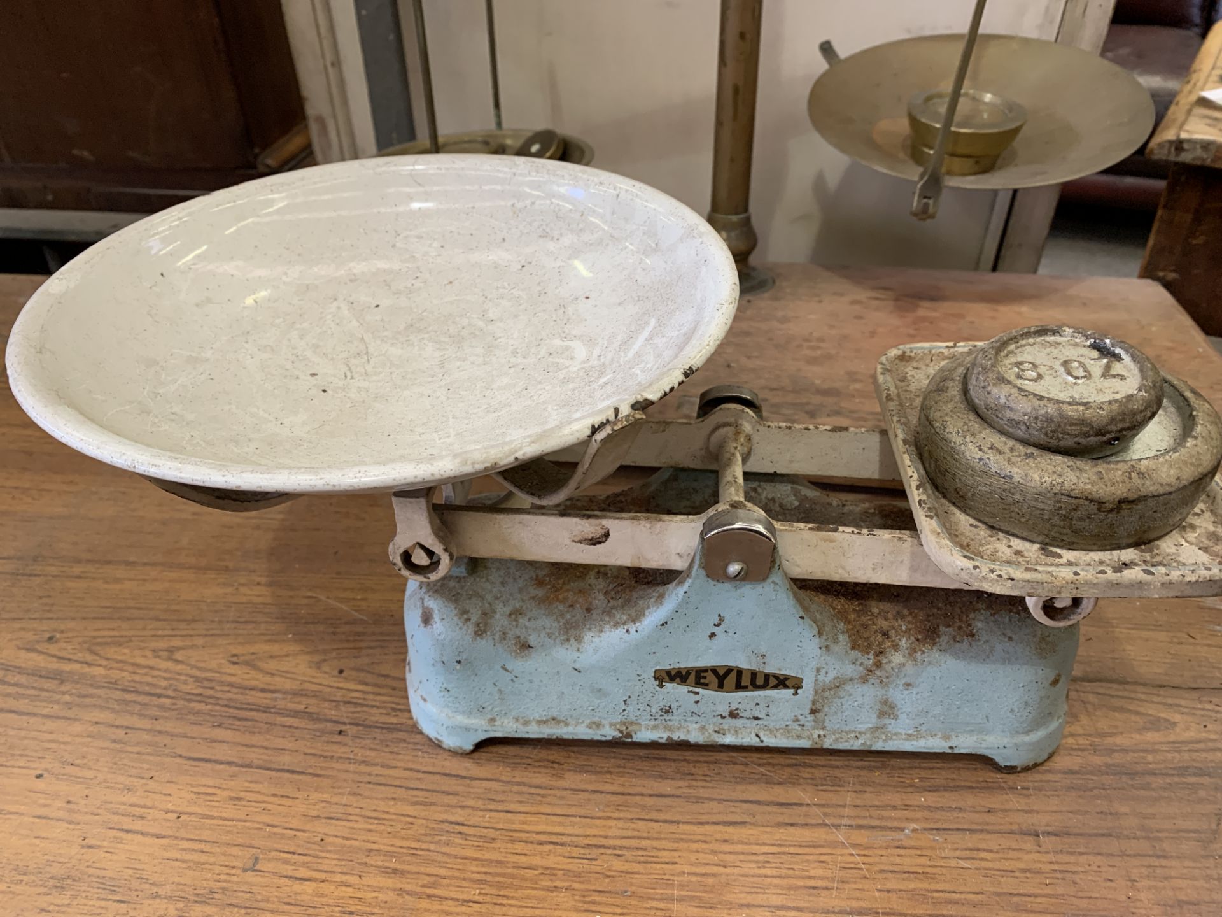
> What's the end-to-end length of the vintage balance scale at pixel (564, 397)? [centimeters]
41.3 cm
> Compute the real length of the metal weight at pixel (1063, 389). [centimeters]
6.2 cm
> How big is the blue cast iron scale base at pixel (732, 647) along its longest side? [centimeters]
23.0 cm
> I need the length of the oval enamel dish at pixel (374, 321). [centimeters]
25.7 cm
